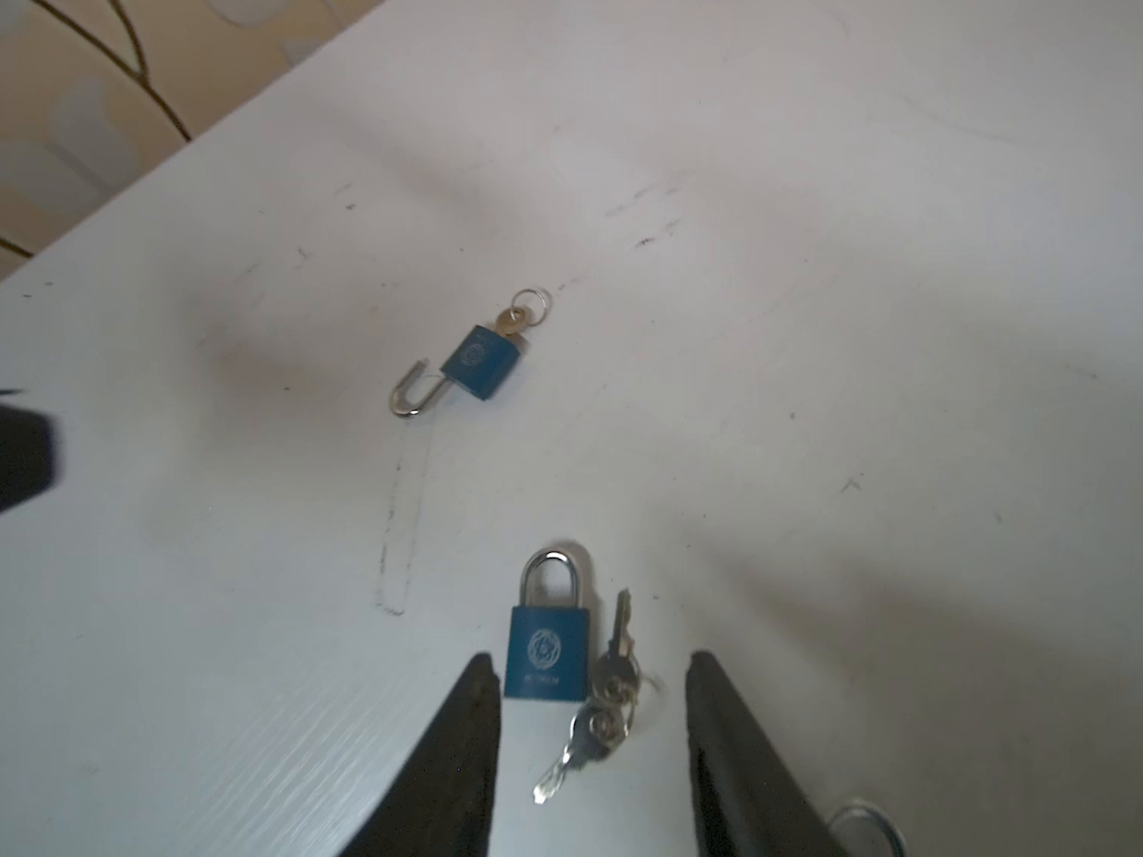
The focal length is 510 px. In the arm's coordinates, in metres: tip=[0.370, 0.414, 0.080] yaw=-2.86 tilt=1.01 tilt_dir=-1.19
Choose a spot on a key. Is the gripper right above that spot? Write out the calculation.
Key: at (617, 672)
Where the gripper would land: (626, 691)
Offset right in the picture ≈ -0.003 m
Offset up in the picture ≈ 0.005 m
Picture right, in the arm's axes = (cos(yaw), sin(yaw)) = (cos(-2.86), sin(-2.86)) = (-0.961, -0.278)
Picture up, in the arm's axes = (-sin(yaw), cos(yaw)) = (0.278, -0.961)
Move = offset right × picture right + offset up × picture up = -0.003 × (-0.961, -0.278) + 0.005 × (0.278, -0.961) = (0.004, -0.004) m
New position = tip + move = (0.370, 0.414) + (0.004, -0.004) = (0.374, 0.410) m
Length of the move = √(0.004² + (-0.004)²) = 0.006 m
Lined up (within 0.02 m)? 0.006 < 0.02, so yes
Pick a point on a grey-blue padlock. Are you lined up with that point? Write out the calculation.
Grey-blue padlock: at (547, 666)
Where the gripper would land: (626, 691)
Offset right in the picture ≈ -0.023 m
Offset up in the picture ≈ 0.007 m
Picture right, in the arm's axes = (cos(yaw), sin(yaw)) = (cos(-2.86), sin(-2.86)) = (-0.961, -0.278)
Picture up, in the arm's axes = (-sin(yaw), cos(yaw)) = (0.278, -0.961)
Move = offset right × picture right + offset up × picture up = -0.023 × (-0.961, -0.278) + 0.007 × (0.278, -0.961) = (0.024, 0.000) m
New position = tip + move = (0.370, 0.414) + (0.024, 0.000) = (0.394, 0.414) m
Length of the move = √(0.024² + 0.000²) = 0.024 m
Lined up (within 0.02 m)? 0.024 ≥ 0.02, so no
